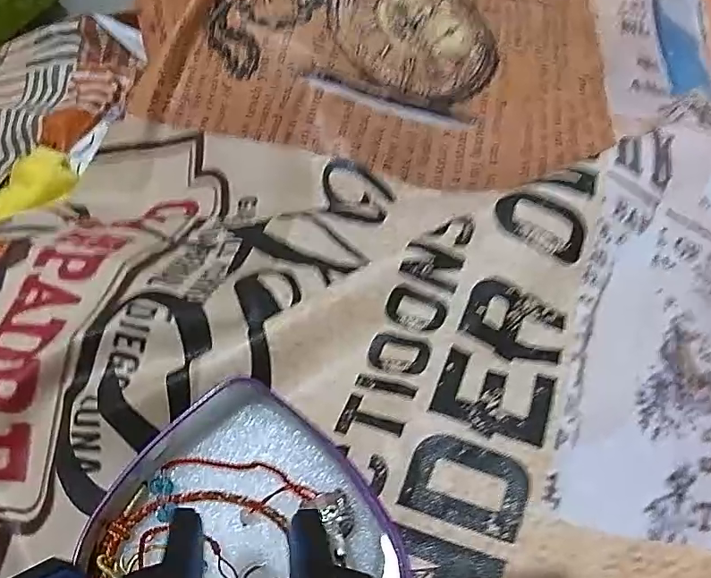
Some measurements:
I want to know how far the surface at (572, 565) is from the camera. Reply in plain English.
Roughly 0.146 m.

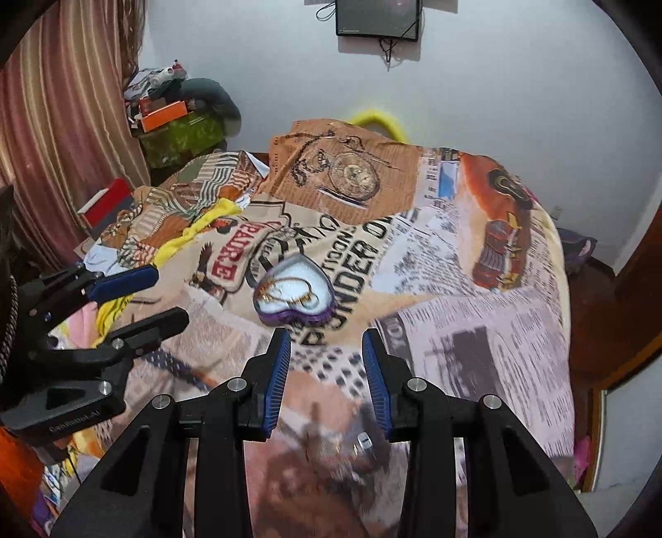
I want to know how far the surface at (246, 138) is from the camera. Reply in plain English.
Roughly 1.531 m.

